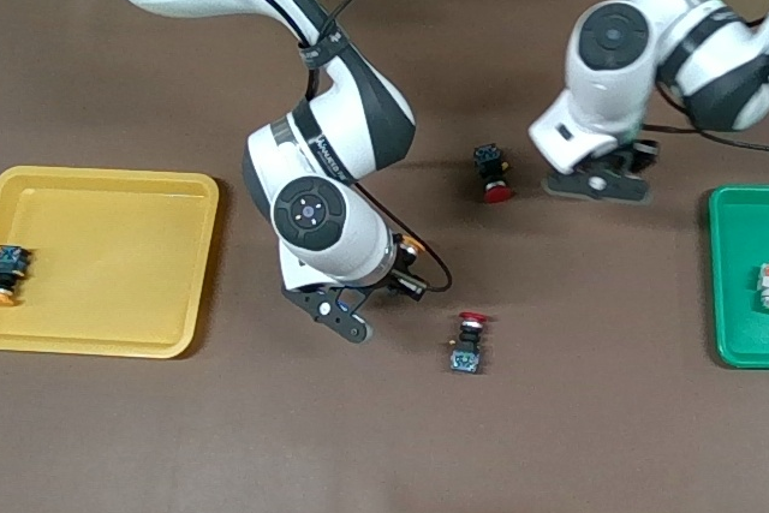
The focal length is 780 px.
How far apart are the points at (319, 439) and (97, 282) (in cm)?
38.9
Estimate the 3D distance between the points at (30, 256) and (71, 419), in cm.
24.5
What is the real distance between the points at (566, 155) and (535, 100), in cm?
34.4
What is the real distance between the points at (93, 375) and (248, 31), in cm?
55.5
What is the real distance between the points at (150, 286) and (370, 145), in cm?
49.9
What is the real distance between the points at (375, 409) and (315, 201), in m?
0.411
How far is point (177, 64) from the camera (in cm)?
122.2
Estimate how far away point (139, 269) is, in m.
1.104
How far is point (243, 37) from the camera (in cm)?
123.5
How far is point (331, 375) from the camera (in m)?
1.049
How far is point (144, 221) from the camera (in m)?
1.129
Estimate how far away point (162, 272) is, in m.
1.102
